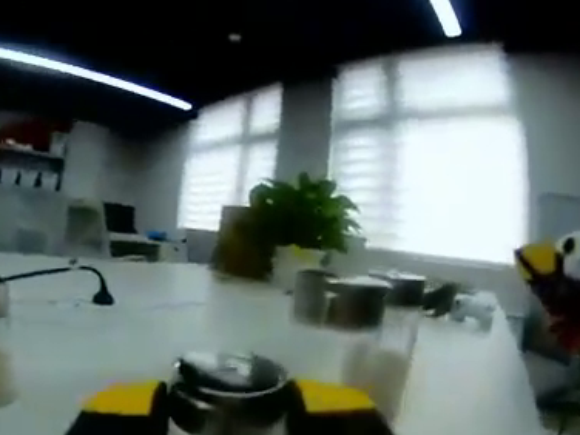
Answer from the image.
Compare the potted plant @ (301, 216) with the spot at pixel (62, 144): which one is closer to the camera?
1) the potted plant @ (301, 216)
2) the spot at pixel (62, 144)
1)
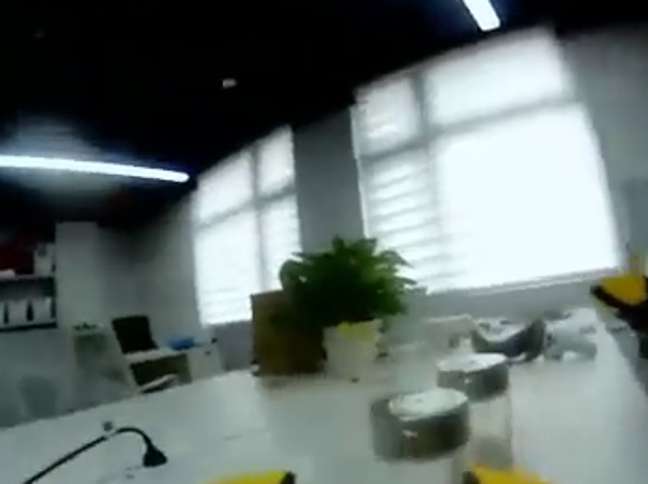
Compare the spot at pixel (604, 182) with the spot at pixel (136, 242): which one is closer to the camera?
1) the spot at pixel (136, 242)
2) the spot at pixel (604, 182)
2)
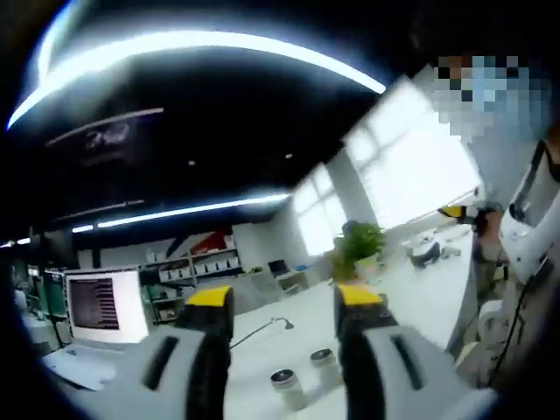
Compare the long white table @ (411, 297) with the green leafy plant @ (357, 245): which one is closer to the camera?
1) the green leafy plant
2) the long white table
2)
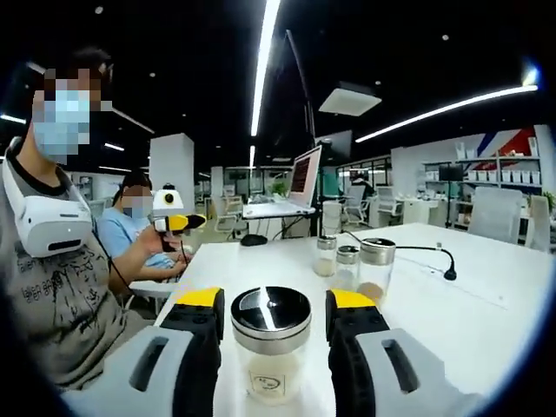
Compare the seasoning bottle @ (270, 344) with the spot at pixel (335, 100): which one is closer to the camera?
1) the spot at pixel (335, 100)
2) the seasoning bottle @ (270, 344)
2)
